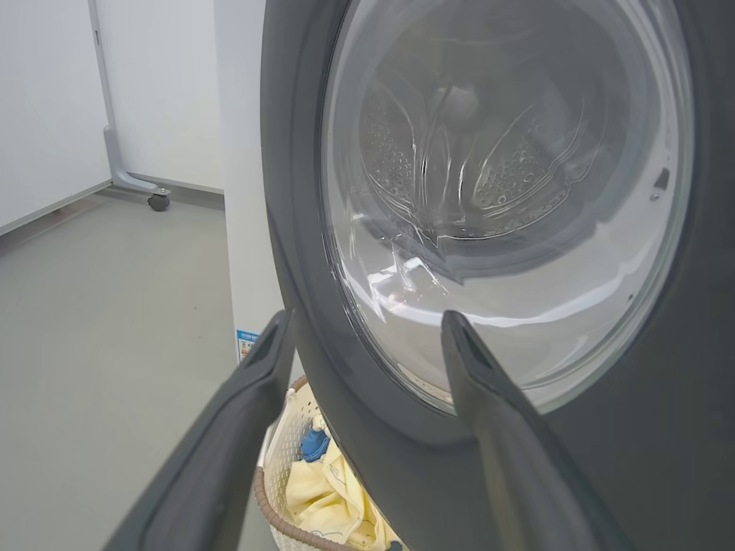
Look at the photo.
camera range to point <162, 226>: 106.0 centimeters
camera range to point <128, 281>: 84.3 centimeters
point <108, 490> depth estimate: 48.5 centimeters
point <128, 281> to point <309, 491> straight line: 65.8 centimeters
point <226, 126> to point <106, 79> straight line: 89.9 centimeters
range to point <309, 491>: 46.0 centimeters
